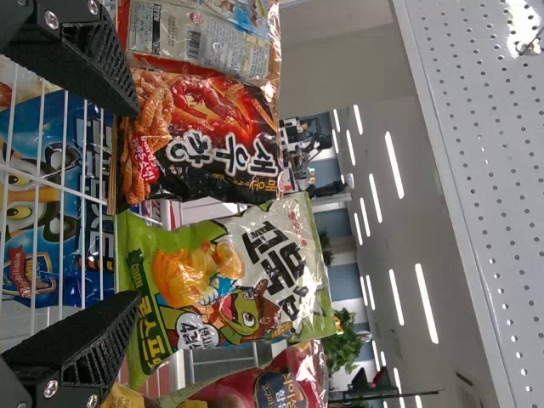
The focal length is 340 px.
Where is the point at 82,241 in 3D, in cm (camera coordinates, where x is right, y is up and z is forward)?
(-21.3, -4.4, 36.6)

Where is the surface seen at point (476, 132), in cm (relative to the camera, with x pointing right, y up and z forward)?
(23.6, 8.2, 39.0)

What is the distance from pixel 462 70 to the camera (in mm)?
410

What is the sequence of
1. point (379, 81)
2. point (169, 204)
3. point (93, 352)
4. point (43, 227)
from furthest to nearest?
point (379, 81) > point (169, 204) > point (43, 227) > point (93, 352)

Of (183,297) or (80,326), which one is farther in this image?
(183,297)

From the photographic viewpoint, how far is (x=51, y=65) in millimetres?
115

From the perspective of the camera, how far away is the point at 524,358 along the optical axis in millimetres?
334

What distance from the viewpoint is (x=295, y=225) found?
0.39m

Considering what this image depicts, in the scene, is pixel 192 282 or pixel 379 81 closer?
pixel 192 282

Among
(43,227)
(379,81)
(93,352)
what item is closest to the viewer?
(93,352)

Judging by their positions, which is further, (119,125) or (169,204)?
(169,204)

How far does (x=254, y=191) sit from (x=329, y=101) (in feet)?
6.97

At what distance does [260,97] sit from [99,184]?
21.8cm

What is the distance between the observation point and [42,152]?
14.84 inches

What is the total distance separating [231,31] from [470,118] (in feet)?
1.02

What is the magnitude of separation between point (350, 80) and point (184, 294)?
2112 mm

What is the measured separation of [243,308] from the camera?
1.074 ft

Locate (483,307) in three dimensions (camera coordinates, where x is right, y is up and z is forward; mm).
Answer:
(219, -112, 351)

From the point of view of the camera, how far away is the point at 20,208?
366 mm

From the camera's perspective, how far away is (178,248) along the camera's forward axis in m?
0.35

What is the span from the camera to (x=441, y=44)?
0.42m

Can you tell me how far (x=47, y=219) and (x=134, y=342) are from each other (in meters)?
0.18

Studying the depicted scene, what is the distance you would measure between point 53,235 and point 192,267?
166mm
